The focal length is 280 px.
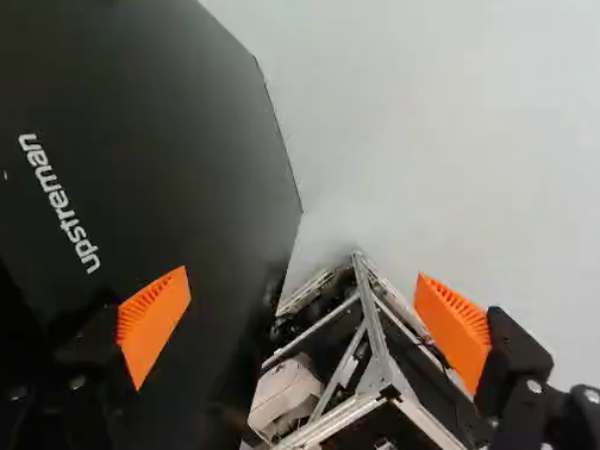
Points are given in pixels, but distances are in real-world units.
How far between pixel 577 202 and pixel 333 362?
0.858 m

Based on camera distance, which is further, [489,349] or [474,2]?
[474,2]

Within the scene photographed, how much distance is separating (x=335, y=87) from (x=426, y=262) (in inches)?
23.88

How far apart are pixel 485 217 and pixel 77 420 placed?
0.996 metres

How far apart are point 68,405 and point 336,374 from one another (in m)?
0.468

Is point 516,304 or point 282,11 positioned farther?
point 516,304

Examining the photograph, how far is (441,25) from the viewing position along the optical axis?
719mm

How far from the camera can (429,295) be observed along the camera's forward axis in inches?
6.51

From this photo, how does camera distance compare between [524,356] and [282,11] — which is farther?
[282,11]

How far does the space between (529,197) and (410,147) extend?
0.388m

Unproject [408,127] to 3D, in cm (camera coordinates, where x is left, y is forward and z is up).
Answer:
(-31.0, 80.1, 27.8)

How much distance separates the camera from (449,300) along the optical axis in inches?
5.89

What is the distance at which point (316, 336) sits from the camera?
67.9 cm

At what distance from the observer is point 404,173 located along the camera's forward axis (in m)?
0.839

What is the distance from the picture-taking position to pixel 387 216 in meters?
0.882

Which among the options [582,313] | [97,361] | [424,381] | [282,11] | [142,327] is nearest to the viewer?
[97,361]

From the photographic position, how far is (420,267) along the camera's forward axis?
921 millimetres

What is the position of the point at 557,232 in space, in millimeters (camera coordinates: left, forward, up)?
(-787, 854, -23)

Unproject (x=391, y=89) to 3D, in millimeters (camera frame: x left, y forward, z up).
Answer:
(-253, 778, 377)

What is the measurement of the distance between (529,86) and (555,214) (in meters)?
0.387

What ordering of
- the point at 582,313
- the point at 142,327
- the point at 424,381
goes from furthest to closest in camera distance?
1. the point at 582,313
2. the point at 424,381
3. the point at 142,327

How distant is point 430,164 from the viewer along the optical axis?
2.709 feet

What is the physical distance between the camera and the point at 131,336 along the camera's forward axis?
12.4 centimetres
